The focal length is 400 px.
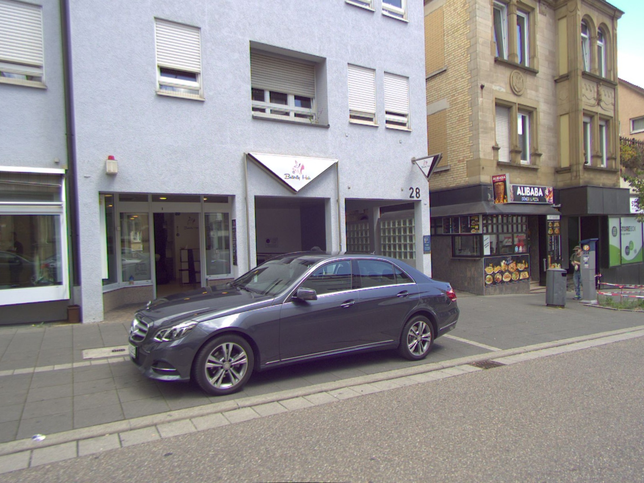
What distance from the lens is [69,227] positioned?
7.36 meters

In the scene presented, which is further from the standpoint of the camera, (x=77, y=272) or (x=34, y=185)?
(x=77, y=272)

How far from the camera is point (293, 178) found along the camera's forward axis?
9347mm

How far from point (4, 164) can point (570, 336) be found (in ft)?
35.3

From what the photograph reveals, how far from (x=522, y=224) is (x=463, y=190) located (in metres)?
2.83

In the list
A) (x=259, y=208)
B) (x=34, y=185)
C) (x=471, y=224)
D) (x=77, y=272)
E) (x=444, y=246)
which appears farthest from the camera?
(x=259, y=208)

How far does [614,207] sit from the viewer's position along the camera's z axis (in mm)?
16398

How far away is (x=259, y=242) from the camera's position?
56.1 ft

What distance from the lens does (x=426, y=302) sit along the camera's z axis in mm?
5854

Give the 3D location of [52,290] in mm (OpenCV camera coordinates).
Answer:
(-4860, 845, 6932)

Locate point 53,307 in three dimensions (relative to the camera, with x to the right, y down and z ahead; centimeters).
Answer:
(-510, 120, 730)

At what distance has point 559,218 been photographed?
16059 millimetres

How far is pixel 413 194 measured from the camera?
11674 mm

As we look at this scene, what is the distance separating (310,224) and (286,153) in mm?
8063

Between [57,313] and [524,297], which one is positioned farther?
[524,297]

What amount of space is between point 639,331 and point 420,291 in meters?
5.81

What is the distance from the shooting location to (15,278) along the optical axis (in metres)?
10.4

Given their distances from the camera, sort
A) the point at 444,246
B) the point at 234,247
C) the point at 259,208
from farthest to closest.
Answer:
the point at 259,208, the point at 444,246, the point at 234,247

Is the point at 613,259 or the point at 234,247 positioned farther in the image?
the point at 613,259

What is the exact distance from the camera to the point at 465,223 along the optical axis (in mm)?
13464

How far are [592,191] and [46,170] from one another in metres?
17.3

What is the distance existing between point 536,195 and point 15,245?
16784mm

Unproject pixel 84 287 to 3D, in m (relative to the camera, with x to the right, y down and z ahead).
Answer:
(-4.41, 0.83, 7.14)
